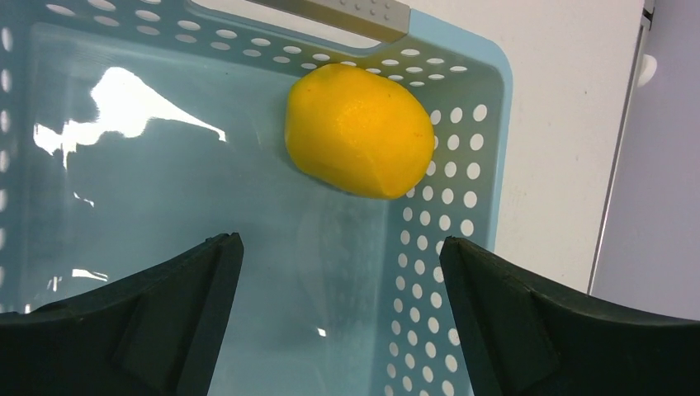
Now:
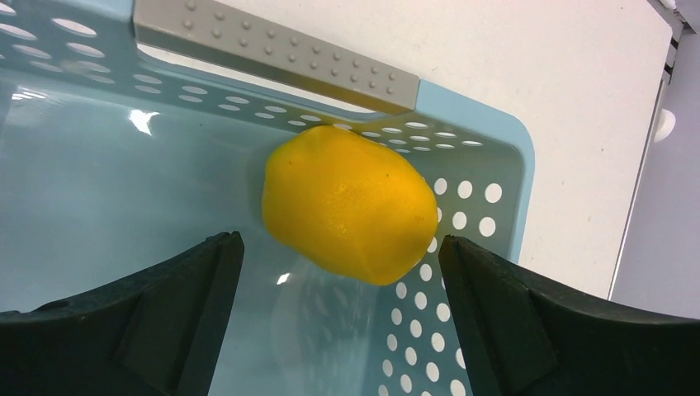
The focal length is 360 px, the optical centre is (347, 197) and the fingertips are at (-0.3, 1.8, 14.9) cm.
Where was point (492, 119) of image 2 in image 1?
[474, 43]
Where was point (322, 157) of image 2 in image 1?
[334, 85]
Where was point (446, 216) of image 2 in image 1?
[441, 142]
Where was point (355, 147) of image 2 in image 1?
[360, 76]
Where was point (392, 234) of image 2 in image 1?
[396, 149]
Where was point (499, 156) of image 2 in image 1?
[482, 78]
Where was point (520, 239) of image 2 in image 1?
[503, 154]
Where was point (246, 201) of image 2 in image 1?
[272, 146]
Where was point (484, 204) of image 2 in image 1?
[473, 123]
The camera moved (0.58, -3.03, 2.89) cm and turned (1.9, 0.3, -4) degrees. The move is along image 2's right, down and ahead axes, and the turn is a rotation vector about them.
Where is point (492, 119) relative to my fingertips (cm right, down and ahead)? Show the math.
Match in image 1: (474, 43)
Lens distortion: small
Corrected for the turn = (474, 43) rotated by (-1.9, -0.3, 4) degrees = (480, 66)
Disparity in y = 66 − 119 = -53 px
Pixels from centre = 66 − 197 = -131 px
Depth = (focal length × move down − pixels from centre × move ahead) / disparity = (360 × (-3.03) − (-131) × 2.89) / (-53) = (-1090.8 − (-378.59)) / (-53) = -712.21 / (-53) = 13.4 cm
Right of the camera = (x − centre x) × depth / focal length = (492 − 347) × 13.4 / 360 = 5.4 cm
Down from the camera = (y − centre y) × depth / focal length = (119 − 197) × 13.4 / 360 = -2.9 cm
From the fingertips = (right, down, depth) − fingertips = (5.4, -2.9, 13.4) − (-0.3, 1.8, 14.9) = (5.7, -4.7, -1.5) cm
Between the fingers? no
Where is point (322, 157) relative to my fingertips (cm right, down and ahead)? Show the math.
Match in image 1: (334, 85)
Lens distortion: small
Corrected for the turn = (334, 85) rotated by (-1.9, -0.3, 4) degrees = (340, 97)
Disparity in y = 97 − 157 = -60 px
Pixels from centre = 97 − 197 = -100 px
Depth = (focal length × move down − pixels from centre × move ahead) / disparity = (360 × (-3.03) − (-100) × 2.89) / (-60) = (-1090.8 − (-289)) / (-60) = -801.8 / (-60) = 13.4 cm
Right of the camera = (x − centre x) × depth / focal length = (322 − 347) × 13.4 / 360 = -0.9 cm
Down from the camera = (y − centre y) × depth / focal length = (157 − 197) × 13.4 / 360 = -1.5 cm
From the fingertips = (right, down, depth) − fingertips = (-0.9, -1.5, 13.4) − (-0.3, 1.8, 14.9) = (-0.6, -3.3, -1.5) cm
Between the fingers? no
